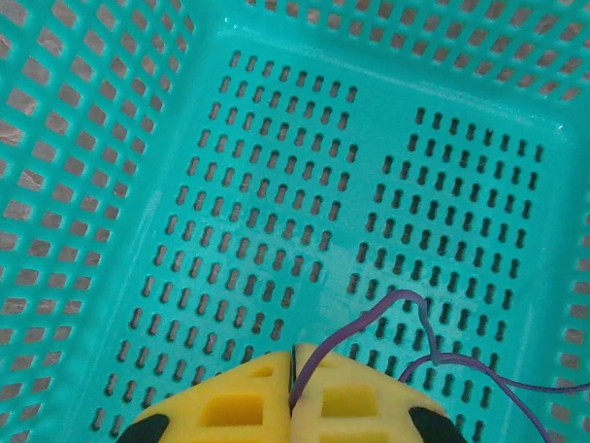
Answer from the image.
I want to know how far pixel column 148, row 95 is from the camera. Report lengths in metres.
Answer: 0.165 metres
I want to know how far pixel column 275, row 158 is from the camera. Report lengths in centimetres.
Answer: 18.9 centimetres
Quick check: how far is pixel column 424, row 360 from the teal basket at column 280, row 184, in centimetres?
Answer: 10.4 centimetres
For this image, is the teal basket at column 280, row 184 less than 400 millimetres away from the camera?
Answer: yes
